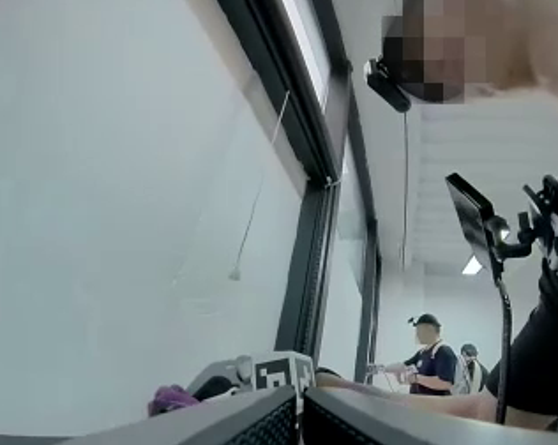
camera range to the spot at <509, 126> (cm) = 159.6
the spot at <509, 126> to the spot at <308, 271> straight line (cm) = 204.7
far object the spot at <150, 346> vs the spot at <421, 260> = spot at <421, 260>
